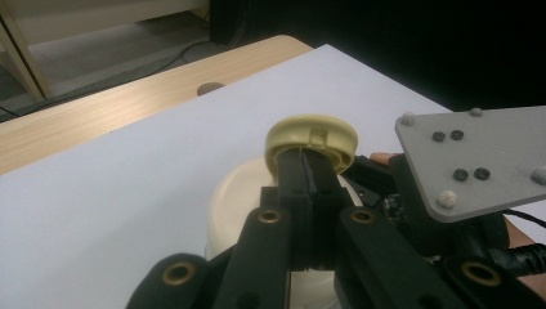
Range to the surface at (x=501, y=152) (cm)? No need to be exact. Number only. 10
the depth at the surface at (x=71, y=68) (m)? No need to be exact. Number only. 1.36
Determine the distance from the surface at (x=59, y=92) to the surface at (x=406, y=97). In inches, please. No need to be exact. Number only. 56
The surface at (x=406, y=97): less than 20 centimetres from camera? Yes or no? no
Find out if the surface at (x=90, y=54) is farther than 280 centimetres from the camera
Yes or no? no
